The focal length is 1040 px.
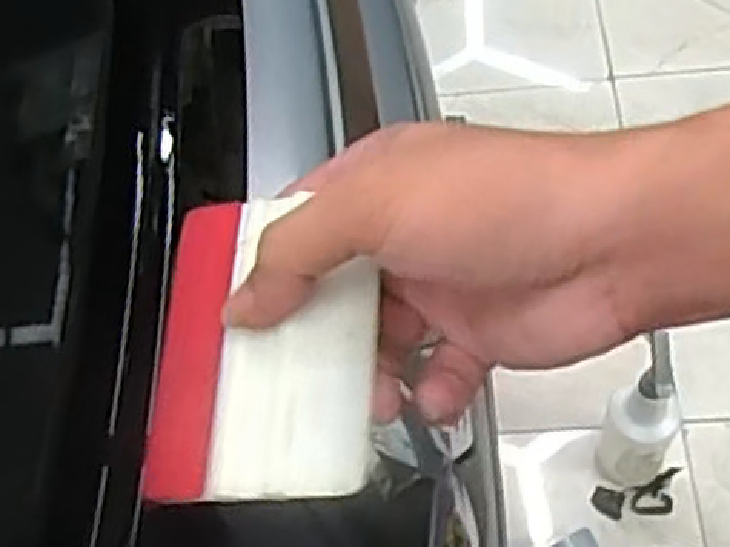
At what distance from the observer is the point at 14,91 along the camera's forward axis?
1.122 metres

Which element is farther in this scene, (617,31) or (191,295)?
(617,31)

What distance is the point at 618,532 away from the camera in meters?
1.341

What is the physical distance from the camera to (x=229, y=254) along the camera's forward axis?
1.122 ft

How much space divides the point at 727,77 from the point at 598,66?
0.707 feet

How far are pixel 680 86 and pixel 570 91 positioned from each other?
0.602 ft

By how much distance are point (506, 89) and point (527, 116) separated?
2.26 inches

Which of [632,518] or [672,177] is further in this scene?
[632,518]

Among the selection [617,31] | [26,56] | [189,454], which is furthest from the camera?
[617,31]

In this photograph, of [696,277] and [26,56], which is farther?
[26,56]

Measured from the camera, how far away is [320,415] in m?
0.304

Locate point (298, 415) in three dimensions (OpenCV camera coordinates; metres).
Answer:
(-0.020, 0.042, 0.306)

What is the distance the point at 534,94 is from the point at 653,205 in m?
1.540

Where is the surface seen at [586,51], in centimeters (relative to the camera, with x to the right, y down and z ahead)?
(38.1, -38.3, 181.2)

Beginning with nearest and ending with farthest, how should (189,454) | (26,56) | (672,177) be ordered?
(672,177)
(189,454)
(26,56)

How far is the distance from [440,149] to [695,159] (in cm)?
6.8

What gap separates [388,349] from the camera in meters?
0.340

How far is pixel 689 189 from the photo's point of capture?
0.278 meters

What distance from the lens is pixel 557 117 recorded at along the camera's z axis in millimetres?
1761

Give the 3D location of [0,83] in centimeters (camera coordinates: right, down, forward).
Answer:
(-39.7, -20.7, 111.7)

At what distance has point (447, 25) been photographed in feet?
6.198

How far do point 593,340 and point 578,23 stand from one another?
163.8 centimetres

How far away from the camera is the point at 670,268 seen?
0.287 metres
